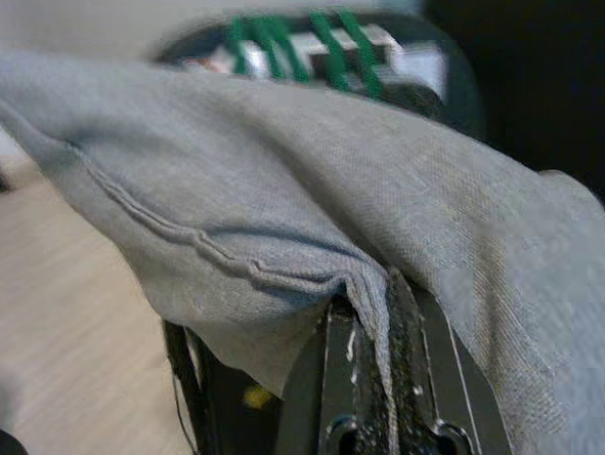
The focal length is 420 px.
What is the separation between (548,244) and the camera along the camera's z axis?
0.107 metres

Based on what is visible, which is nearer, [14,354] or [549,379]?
[549,379]

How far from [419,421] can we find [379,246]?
0.156 ft

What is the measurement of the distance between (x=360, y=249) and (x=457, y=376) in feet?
0.146

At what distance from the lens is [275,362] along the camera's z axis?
0.366 ft

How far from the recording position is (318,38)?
0.391m

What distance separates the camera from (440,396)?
6.8 centimetres

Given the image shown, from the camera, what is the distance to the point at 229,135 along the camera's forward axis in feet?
0.517

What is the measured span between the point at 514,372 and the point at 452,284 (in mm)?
22

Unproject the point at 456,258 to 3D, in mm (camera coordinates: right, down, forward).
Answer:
(37, 8, 101)

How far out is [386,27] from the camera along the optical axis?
411 millimetres

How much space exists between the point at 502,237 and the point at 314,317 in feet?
0.170

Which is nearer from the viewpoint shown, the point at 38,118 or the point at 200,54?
the point at 38,118

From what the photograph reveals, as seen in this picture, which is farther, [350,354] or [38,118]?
[38,118]

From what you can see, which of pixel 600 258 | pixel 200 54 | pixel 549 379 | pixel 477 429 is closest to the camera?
pixel 477 429

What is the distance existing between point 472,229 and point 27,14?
1.067 meters

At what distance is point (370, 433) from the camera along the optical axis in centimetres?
6.7

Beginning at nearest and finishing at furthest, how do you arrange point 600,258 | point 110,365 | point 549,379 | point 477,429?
1. point 477,429
2. point 549,379
3. point 600,258
4. point 110,365

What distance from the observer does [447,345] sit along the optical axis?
0.250 ft

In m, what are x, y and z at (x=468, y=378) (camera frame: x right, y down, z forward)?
(0.028, 0.026, 0.071)

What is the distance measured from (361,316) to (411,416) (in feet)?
0.073

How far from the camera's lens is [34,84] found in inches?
6.91

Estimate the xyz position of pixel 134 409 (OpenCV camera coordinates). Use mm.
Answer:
(-336, 365, 849)
